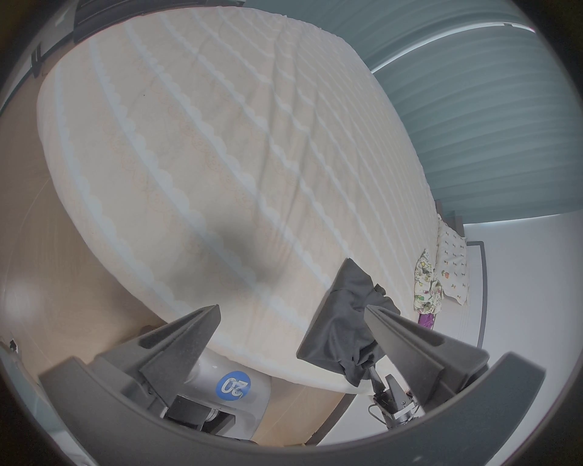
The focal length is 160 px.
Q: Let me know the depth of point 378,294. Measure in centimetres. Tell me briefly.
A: 28.3 cm.
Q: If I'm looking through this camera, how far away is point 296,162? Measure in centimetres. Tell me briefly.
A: It's about 23.1 cm away.
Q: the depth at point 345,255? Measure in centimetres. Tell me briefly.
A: 28.0 cm from the camera.
